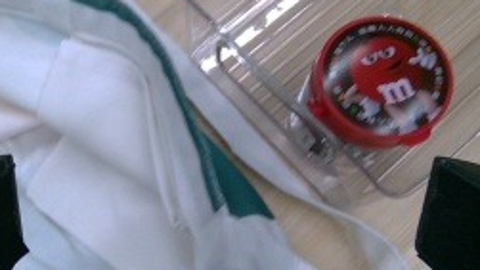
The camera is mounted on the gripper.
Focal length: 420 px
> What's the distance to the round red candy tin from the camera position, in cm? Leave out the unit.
19.7
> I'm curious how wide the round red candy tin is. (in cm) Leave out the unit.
6.4
